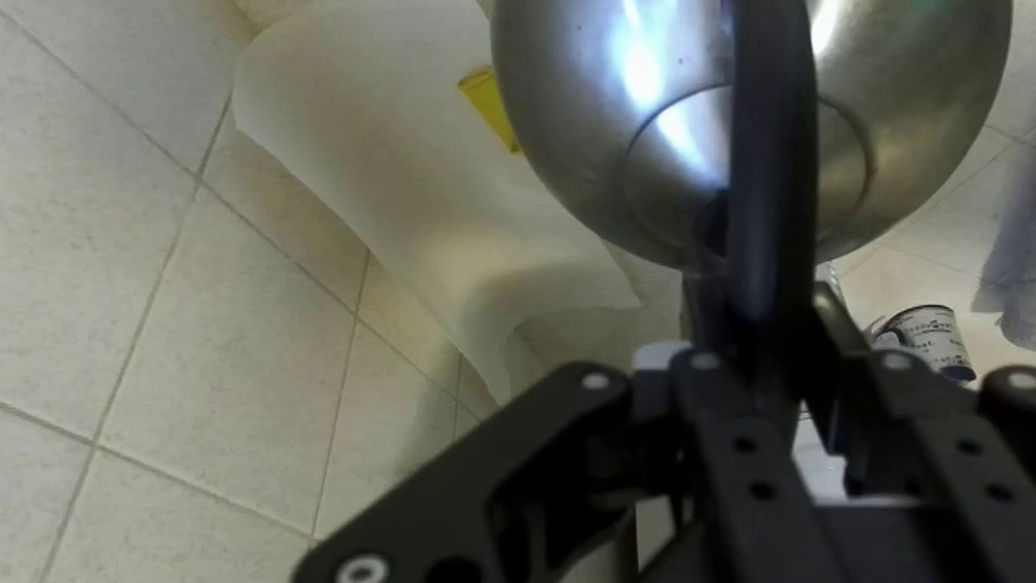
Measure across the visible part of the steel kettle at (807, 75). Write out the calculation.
True span ~ 15.8 cm
Edge pixels: (496, 75), (1000, 75)
Span in the image = 1000 - 496 = 504 px
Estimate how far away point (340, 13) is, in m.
0.336
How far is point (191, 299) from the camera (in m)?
0.280
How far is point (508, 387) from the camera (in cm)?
52.6
